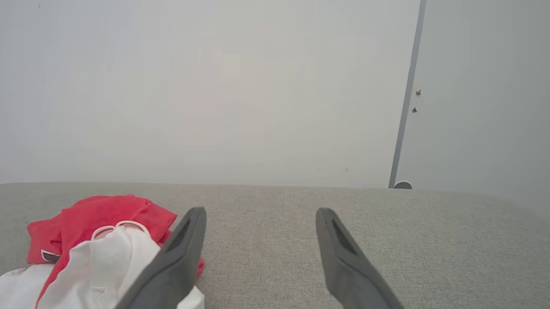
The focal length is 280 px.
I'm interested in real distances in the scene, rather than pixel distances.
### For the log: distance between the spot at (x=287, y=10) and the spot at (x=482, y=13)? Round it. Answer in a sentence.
The actual distance between the spot at (x=287, y=10) and the spot at (x=482, y=13) is close to 39 cm.

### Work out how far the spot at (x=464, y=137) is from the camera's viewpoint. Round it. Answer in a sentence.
The spot at (x=464, y=137) appears at a camera distance of 68 cm.

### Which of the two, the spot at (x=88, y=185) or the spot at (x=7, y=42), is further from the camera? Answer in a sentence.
Between the spot at (x=88, y=185) and the spot at (x=7, y=42), the object deeper in the scene is the spot at (x=7, y=42).

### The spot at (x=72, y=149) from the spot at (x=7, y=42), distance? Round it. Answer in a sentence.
Going straight from the spot at (x=72, y=149) to the spot at (x=7, y=42) covers 27 cm.

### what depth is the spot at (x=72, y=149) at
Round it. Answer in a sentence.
From where the picture was taken, the spot at (x=72, y=149) is about 68 cm away.

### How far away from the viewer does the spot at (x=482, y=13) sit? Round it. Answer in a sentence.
The spot at (x=482, y=13) is at a depth of 58 cm.

